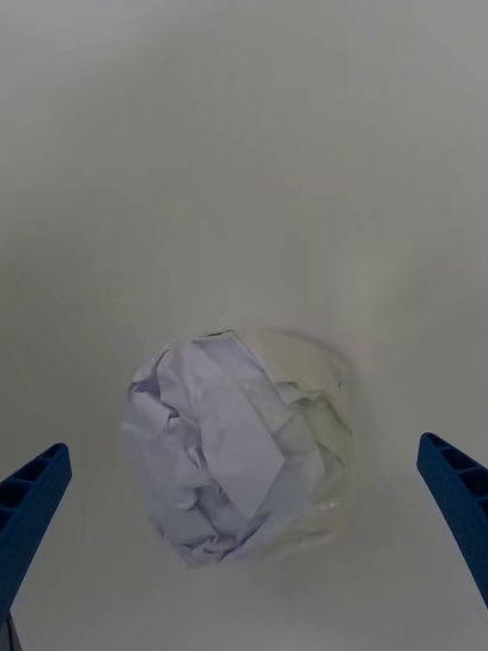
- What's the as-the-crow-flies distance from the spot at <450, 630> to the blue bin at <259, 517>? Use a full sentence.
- I'd need a view that shows the blue bin, and this one doesn't.
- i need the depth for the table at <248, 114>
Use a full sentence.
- The image puts the table at <248, 114> at a depth of 198 mm.
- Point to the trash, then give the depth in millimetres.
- <242, 448>, 114 mm
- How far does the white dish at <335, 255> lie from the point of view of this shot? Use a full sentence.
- No white dish in view, so I can't say.
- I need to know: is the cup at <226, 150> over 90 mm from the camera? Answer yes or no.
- This photo doesn't show any cup.
